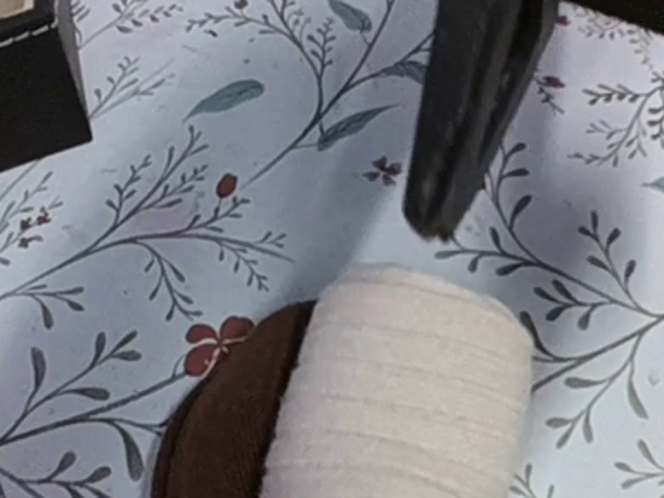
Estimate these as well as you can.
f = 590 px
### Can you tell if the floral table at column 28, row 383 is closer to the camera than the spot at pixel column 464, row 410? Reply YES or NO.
NO

